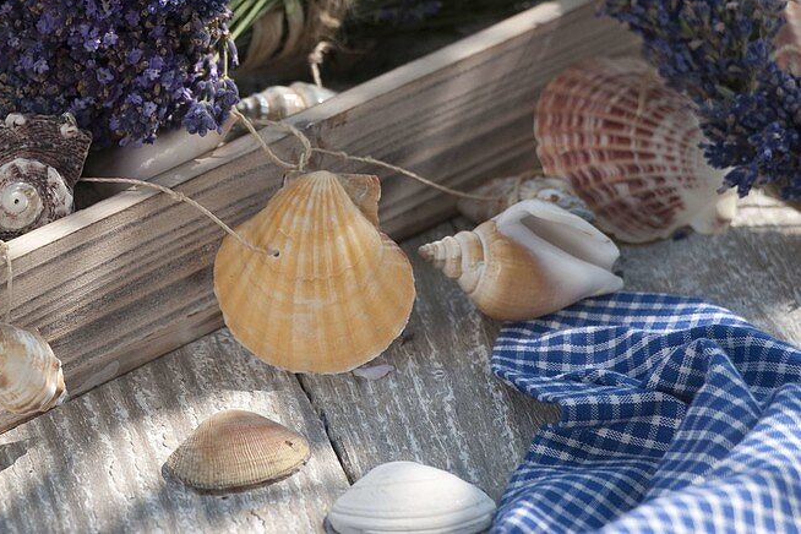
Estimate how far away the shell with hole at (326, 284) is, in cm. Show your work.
Endpoints: (212, 272), (413, 273)
True span: about 6.7 cm
Span in the image = sqrt((413 - 212)^2 + (273 - 272)^2) = 201 px
Focal length: about 3690 px
Depth = focal length * true span / span in the image = 3690 * 6.7 / 201 = 123.0 cm
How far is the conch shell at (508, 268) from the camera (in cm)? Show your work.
Endpoints: (419, 248), (622, 287)
True span: about 7.0 cm
Span in the image = sqrt((622 - 419)^2 + (287 - 248)^2) = 207 px
Depth = focal length * true span / span in the image = 3690 * 7.0 / 207 = 124.8 cm
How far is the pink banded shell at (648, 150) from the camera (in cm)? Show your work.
Endpoints: (543, 172), (723, 174)
True span: about 6.4 cm
Span in the image = sqrt((723 - 543)^2 + (174 - 172)^2) = 180 px
Depth = focal length * true span / span in the image = 3690 * 6.4 / 180 = 131.2 cm
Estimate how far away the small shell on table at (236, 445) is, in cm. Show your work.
Endpoints: (165, 469), (305, 438)
True span: about 4.6 cm
Span in the image = sqrt((305 - 165)^2 + (469 - 438)^2) = 143 px
Depth = focal length * true span / span in the image = 3690 * 4.6 / 143 = 118.7 cm
